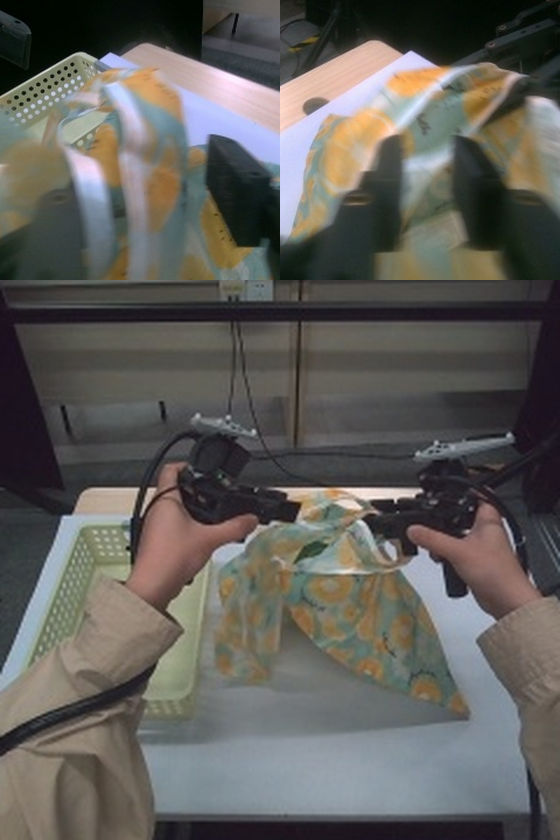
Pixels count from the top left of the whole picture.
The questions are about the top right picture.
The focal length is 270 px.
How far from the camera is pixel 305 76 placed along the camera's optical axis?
19.70 inches

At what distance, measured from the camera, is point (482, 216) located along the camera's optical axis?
79mm

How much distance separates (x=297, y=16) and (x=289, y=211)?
5.880ft

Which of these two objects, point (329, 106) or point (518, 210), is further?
point (329, 106)

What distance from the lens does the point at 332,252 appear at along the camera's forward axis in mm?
52

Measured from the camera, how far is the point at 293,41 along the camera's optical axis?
1.559 meters

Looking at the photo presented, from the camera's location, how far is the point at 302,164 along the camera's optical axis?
0.360m

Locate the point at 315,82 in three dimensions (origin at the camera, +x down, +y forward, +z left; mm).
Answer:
(-108, 492, 199)

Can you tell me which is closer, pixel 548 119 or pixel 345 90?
pixel 548 119

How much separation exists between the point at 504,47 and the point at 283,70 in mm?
1482

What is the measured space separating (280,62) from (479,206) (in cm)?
162.9

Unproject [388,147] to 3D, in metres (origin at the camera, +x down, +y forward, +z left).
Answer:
(0.003, 0.099, 0.012)

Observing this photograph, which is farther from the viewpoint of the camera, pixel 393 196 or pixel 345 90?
pixel 345 90

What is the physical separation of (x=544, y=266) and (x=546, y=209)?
0.065ft

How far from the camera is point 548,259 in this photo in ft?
0.172

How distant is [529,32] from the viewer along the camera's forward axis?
19.2 cm

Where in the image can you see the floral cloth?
(436, 123)

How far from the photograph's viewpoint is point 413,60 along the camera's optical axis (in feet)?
1.877
